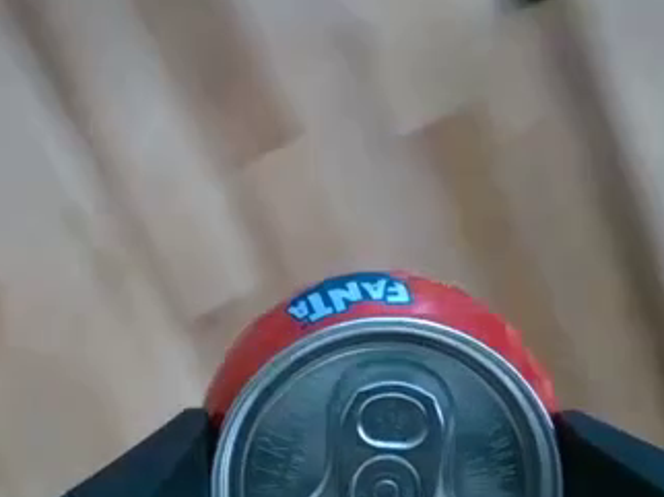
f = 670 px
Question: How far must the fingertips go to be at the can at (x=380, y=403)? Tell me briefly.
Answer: Measured at the fingertips, my distance to the can at (x=380, y=403) is 0.5 in.

